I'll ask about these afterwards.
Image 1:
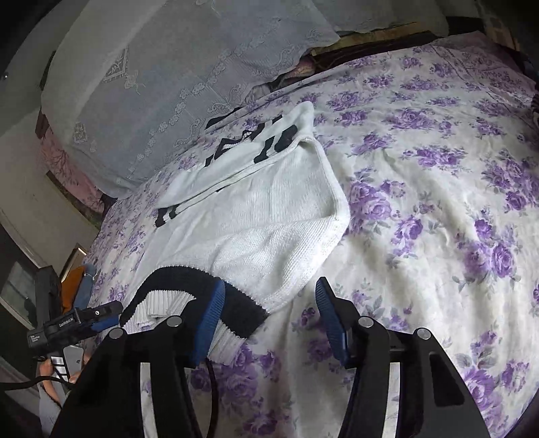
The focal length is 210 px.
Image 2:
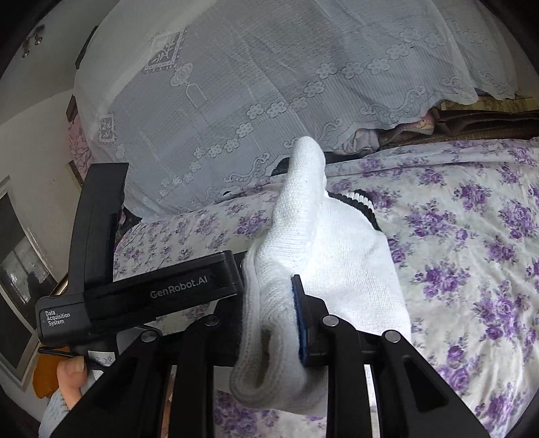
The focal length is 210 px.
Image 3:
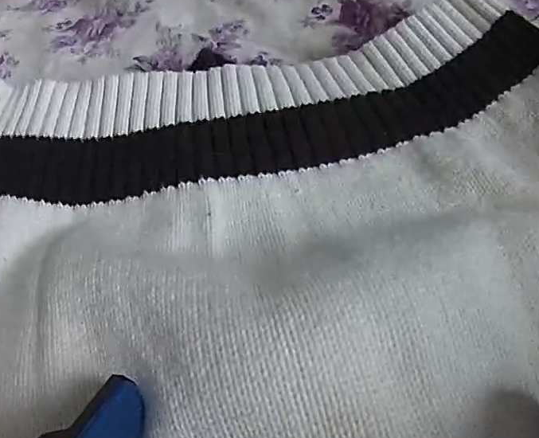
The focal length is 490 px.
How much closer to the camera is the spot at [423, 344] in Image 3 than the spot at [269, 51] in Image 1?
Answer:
13.7 inches
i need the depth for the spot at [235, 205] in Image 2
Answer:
19.8 inches
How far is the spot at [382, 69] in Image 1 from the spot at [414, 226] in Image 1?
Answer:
15.5 inches
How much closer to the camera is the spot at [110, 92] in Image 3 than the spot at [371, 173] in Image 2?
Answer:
5.7 inches
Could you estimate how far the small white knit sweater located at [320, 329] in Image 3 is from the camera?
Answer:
4.3 inches
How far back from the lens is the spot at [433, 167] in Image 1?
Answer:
5.1 inches
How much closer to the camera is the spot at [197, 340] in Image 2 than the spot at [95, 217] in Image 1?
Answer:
50.4 inches
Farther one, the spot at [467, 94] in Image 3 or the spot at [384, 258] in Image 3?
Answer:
The spot at [467, 94] in Image 3
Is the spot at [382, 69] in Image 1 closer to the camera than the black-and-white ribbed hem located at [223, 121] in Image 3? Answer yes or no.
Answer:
No
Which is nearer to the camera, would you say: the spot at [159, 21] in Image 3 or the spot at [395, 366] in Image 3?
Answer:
The spot at [395, 366] in Image 3
